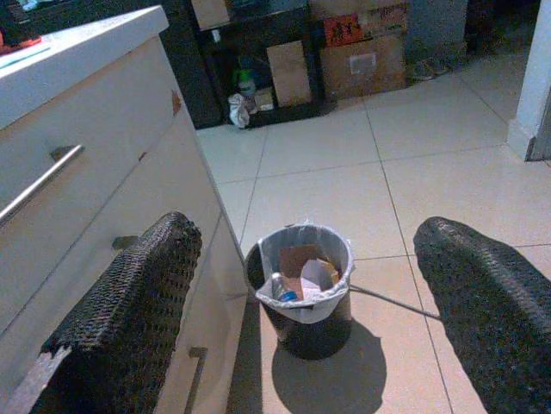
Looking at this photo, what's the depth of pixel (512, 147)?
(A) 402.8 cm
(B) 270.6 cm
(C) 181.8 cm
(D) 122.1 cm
(D)
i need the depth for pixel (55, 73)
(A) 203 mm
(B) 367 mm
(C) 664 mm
(B)
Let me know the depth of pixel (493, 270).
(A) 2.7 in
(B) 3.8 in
(A)
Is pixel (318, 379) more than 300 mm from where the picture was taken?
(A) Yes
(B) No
(A)
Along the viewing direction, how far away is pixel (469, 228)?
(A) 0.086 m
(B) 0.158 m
(A)
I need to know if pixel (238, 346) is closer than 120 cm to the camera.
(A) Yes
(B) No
(A)
